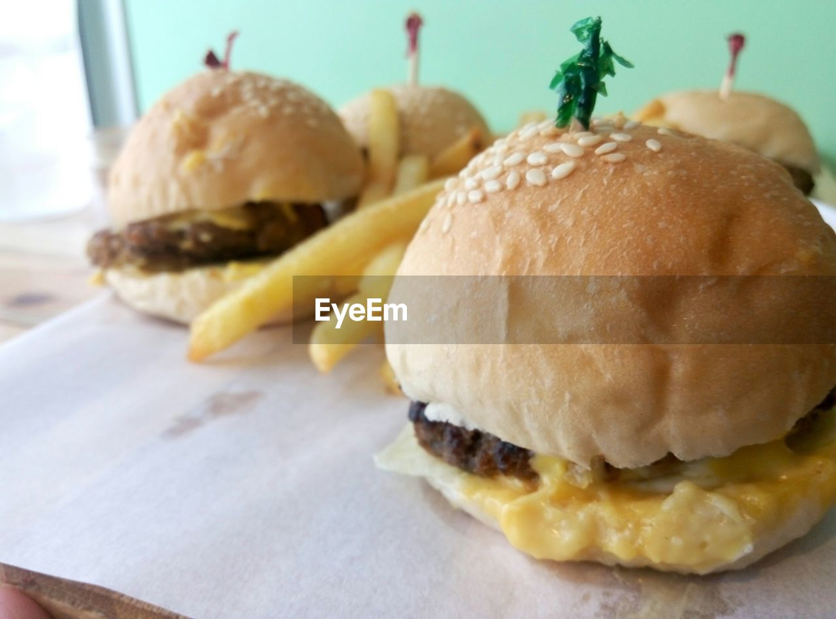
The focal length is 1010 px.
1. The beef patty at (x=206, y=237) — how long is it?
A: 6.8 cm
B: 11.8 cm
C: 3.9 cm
A
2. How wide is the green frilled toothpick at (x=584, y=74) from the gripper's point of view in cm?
1.4 cm
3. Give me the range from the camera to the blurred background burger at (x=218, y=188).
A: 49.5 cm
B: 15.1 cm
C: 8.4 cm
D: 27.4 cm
D
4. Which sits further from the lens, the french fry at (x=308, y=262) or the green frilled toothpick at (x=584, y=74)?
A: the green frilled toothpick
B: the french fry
B
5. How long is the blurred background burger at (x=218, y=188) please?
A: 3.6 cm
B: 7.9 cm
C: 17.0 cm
B
